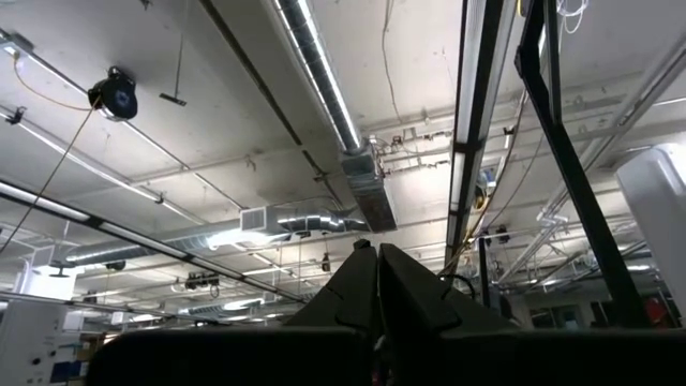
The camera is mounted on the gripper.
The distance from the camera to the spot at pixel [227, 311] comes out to 4.75 metres.
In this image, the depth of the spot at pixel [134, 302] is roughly 4.54 metres.
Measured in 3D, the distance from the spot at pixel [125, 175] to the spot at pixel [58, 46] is 1.10 metres.
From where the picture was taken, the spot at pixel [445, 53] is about 1.80 metres away.
